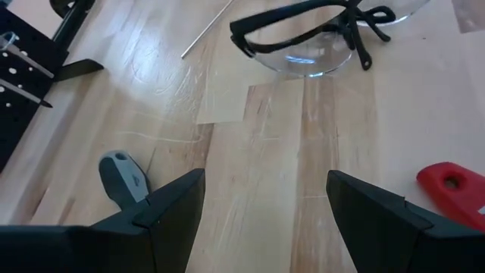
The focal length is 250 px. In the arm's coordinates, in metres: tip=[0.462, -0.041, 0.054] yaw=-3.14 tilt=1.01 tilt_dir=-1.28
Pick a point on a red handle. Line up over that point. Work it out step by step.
Red handle: at (455, 189)
Where the gripper would land: (294, 212)
Error right in the picture ≈ 0.075 m
Error up in the picture ≈ -0.003 m
Picture right, in the arm's axes = (cos(yaw), sin(yaw)) = (cos(-3.14), sin(-3.14)) = (-1.000, -0.002)
Picture up, in the arm's axes = (-sin(yaw), cos(yaw)) = (0.002, -1.000)
Move = error right × picture right + error up × picture up = 0.075 × (-1.000, -0.002) + (-0.003) × (0.002, -1.000) = (-0.075, 0.003) m
Goal = tip + move = (0.462, -0.041) + (-0.075, 0.003) = (0.387, -0.038) m
Length of the move = √((-0.075)² + 0.003²) = 0.075 m
Lined up before the move (within 0.02 m)? 0.075 ≥ 0.02, so no
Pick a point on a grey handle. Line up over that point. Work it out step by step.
Grey handle: at (124, 176)
Where the gripper would land: (294, 212)
Error right in the picture ≈ -0.115 m
Error up in the picture ≈ 0.032 m
Picture right, in the arm's axes = (cos(yaw), sin(yaw)) = (cos(-3.14), sin(-3.14)) = (-1.000, -0.002)
Picture up, in the arm's axes = (-sin(yaw), cos(yaw)) = (0.002, -1.000)
Move = error right × picture right + error up × picture up = -0.115 × (-1.000, -0.002) + 0.032 × (0.002, -1.000) = (0.115, -0.032) m
Goal = tip + move = (0.462, -0.041) + (0.115, -0.032) = (0.577, -0.073) m
Length of the move = √(0.115² + (-0.032)²) = 0.119 m
Lined up before the move (within 0.02 m)? 0.119 ≥ 0.02, so no
